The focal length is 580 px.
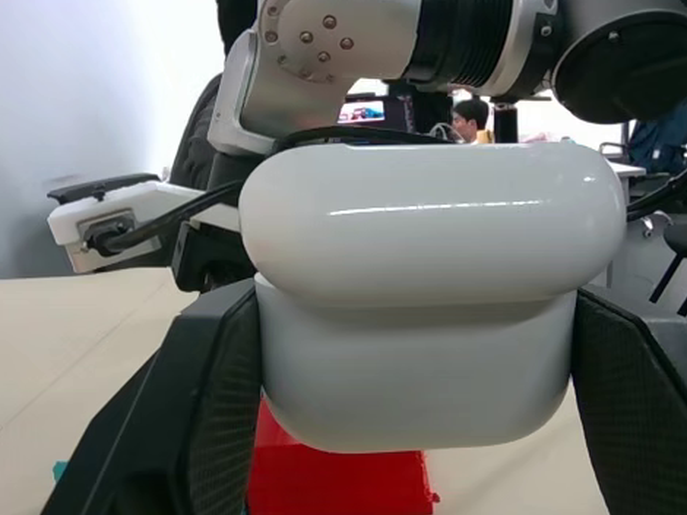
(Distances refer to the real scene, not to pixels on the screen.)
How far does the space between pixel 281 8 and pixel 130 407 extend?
200 mm

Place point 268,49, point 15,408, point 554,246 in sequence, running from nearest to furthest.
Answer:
point 554,246 → point 268,49 → point 15,408

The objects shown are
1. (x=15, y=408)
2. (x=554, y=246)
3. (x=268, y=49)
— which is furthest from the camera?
(x=15, y=408)

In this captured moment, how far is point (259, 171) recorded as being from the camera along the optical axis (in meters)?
0.086

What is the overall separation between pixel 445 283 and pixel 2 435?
0.378 m

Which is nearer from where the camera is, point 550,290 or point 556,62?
point 550,290

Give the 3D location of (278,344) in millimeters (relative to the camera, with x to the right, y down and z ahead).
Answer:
(-10, 13, 89)

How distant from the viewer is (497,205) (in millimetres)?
78

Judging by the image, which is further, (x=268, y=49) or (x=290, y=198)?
(x=268, y=49)

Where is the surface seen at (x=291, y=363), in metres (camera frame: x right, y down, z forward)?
(-0.008, 0.016, 0.088)

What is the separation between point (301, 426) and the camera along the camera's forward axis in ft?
0.300

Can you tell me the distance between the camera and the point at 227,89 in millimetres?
260

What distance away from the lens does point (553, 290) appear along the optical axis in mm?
81

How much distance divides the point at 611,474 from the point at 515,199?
4.1cm

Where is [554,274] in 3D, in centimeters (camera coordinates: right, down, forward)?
(3.0, 0.2, 7.8)

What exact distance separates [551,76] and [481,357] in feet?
0.686

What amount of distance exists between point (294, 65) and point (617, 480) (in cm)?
20.9

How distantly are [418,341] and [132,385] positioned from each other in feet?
0.133

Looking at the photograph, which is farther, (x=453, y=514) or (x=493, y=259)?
(x=453, y=514)

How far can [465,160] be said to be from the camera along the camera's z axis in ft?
0.272

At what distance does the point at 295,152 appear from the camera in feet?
0.283

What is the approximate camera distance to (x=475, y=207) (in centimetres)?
7.8

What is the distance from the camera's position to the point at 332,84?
9.92 inches
